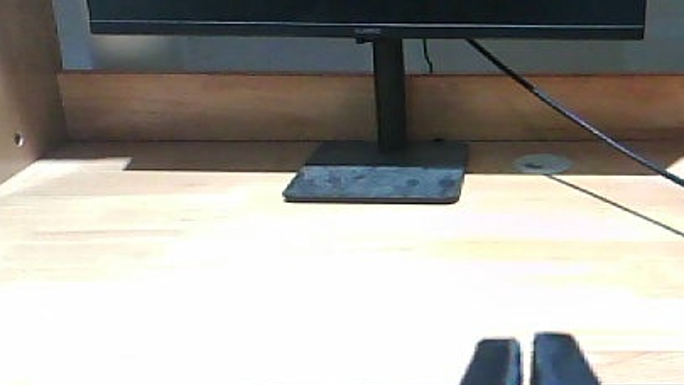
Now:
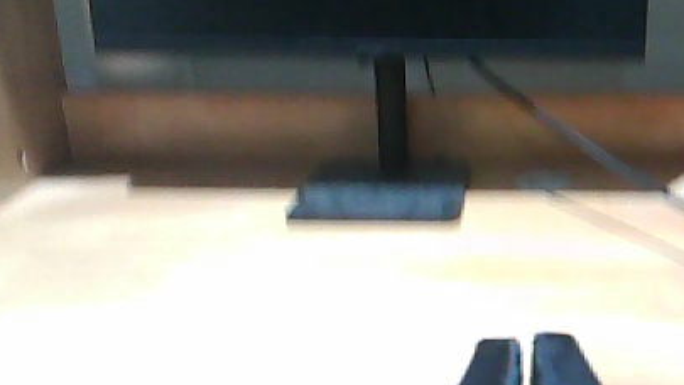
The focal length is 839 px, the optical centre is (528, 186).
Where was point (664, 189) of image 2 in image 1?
[664, 172]
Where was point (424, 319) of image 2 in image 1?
[424, 297]
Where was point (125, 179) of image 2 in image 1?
[124, 161]
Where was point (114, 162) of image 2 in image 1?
[112, 144]
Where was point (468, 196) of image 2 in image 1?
[467, 177]
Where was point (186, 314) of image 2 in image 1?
[186, 292]
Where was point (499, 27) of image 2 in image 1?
[498, 7]
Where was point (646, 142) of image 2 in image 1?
[645, 124]
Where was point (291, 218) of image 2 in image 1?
[289, 199]
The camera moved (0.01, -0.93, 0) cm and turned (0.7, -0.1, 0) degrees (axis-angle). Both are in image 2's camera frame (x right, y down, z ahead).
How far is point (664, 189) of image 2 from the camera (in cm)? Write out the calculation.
Match in image 1: (664, 172)
Lens distortion: small
Without the rotation = (664, 172) rotated by (-0.7, 0.1, 0) degrees = (665, 182)
Disparity in y = 182 - 189 = -7 px, too small to triangulate
Estimated depth ~ 92.7 cm
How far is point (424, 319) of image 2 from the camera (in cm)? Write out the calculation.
Match in image 1: (424, 297)
Lens distortion: small
Without the rotation = (424, 297) rotated by (-0.7, 0.1, 0) degrees = (425, 307)
Disparity in y = 307 - 319 = -12 px
Pixels from centre = 307 - 186 = 121 px
Depth = (focal length * move down - pixels from centre * move ahead) / disparity = (839 * (-0.93) - 121 * 0) / (-12) = (-780.27 - 0) / (-12) = -780.27 / (-12) = 65.0 cm
